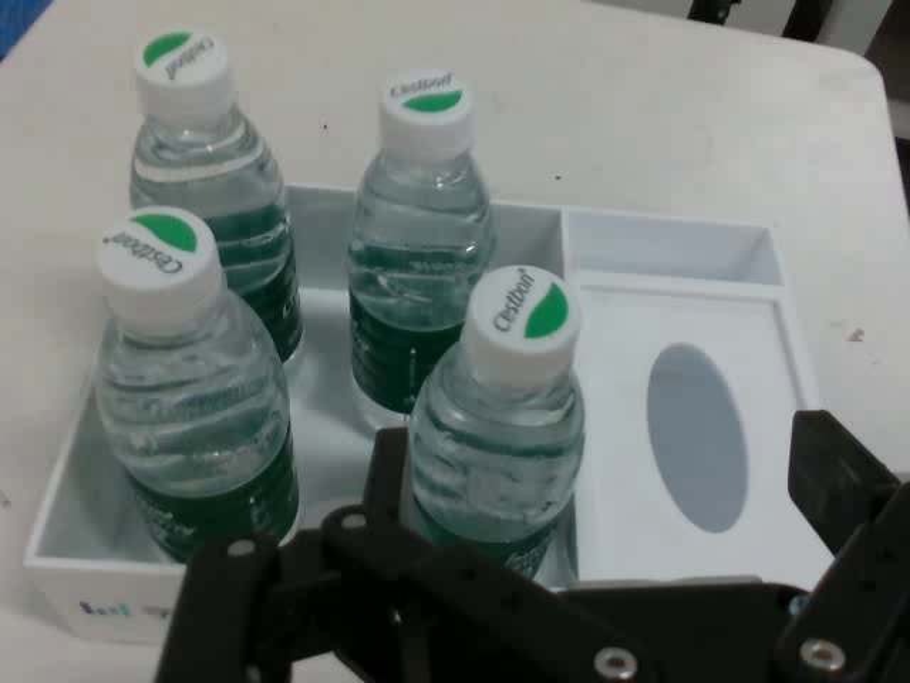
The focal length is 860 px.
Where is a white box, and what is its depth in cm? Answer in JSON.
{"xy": [708, 259], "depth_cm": 44.1}
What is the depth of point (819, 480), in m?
0.17
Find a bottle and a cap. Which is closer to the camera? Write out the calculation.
Bottle: at (191, 387), depth ≈ 26.0 cm
Cap: at (522, 326), depth ≈ 23.0 cm
Compare the depths: 23.0 < 26.0
Closer to the camera: cap
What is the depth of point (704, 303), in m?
0.39
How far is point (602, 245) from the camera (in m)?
0.43
